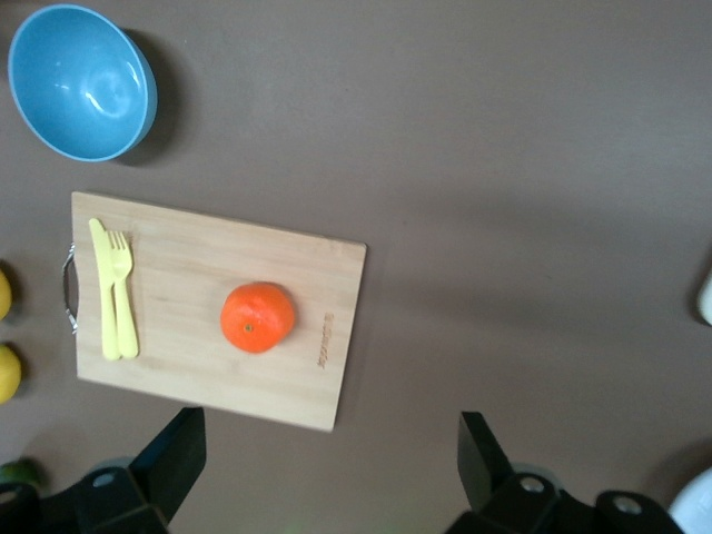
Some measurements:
What's the z-distance of the orange at (257, 317) from the camera?
[1] 82.2 cm
[2] 43.5 cm
[2] 43.5 cm
What's the z-distance of the point at (68, 117) from the camera?
[1] 43.4 cm
[2] 20.7 cm
[1] 43.4 cm
What's the z-distance of the point at (162, 88) from the camera?
[1] 28.2 cm
[2] 44.3 cm
[3] 69.6 cm
[2] 44.3 cm
